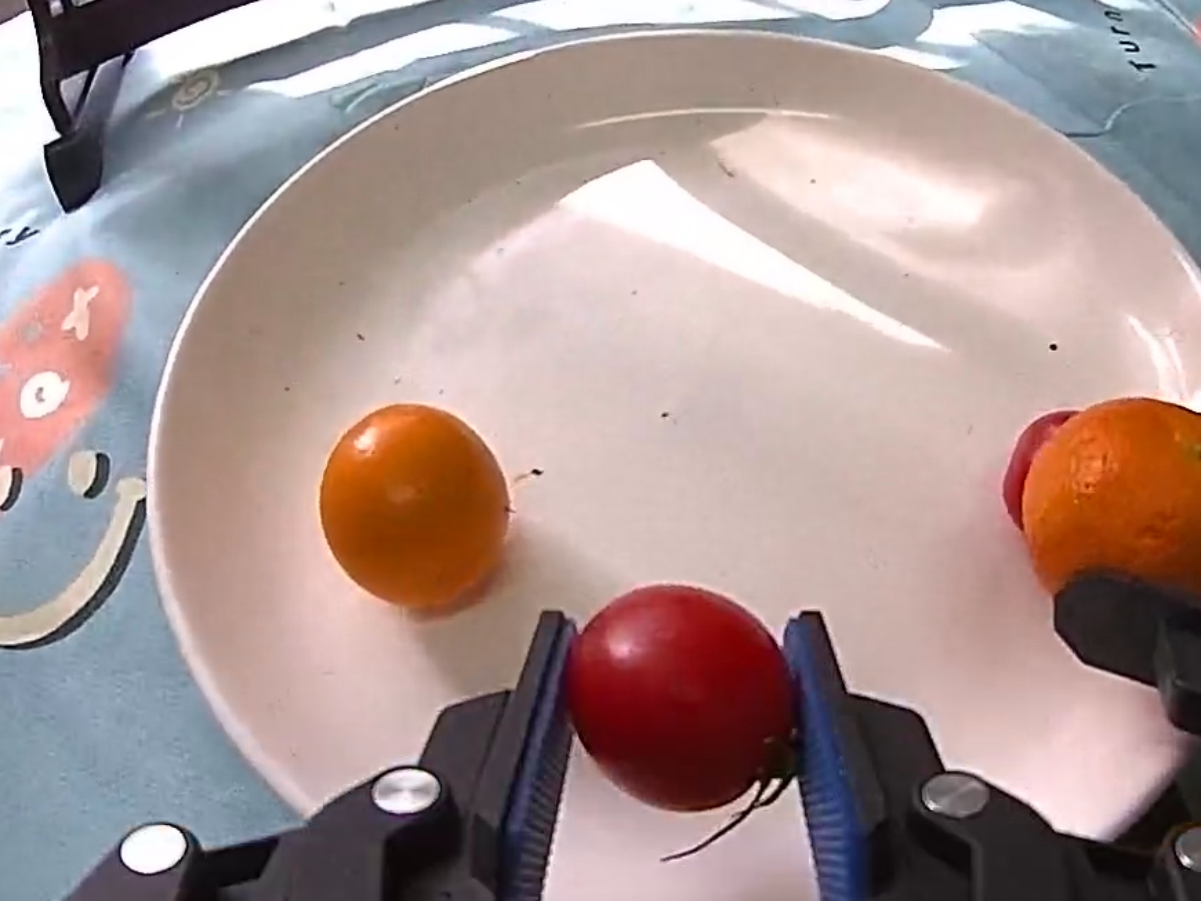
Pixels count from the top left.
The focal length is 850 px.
(1) If a printer prints this photo starting from its top edge, which of the big orange located at (1147,491) or the red tomato located at (679,685) gets printed first?
1) the big orange
2) the red tomato
Solution: 1
(2) Counting objects from the left edge of the photo, would the smaller orange fruit located at (412,497) be counted before the red tomato located at (679,685)?
1) no
2) yes
Solution: 2
(3) From the camera's view, a person staring at the big orange located at (1147,491) hears 'look at the smaller orange fruit located at (412,497)'. Which way do they turn, left or right?
1) left
2) right
Solution: 1
(4) If objects were handed over in order from the top of the image to the bottom, which of the red tomato located at (679,685) or the smaller orange fruit located at (412,497) would be handed over first?
1) the red tomato
2) the smaller orange fruit
Solution: 2
(5) If the smaller orange fruit located at (412,497) and the red tomato located at (679,685) were slid sideways until both sat on one line of sight from the camera, which would block the view of the other, the red tomato located at (679,685) or the smaller orange fruit located at (412,497)?
1) the red tomato
2) the smaller orange fruit
Solution: 1
